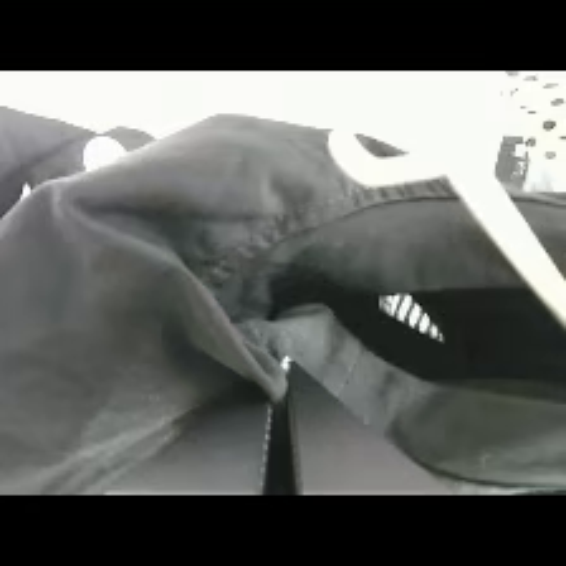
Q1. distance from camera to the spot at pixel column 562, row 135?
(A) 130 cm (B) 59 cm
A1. A

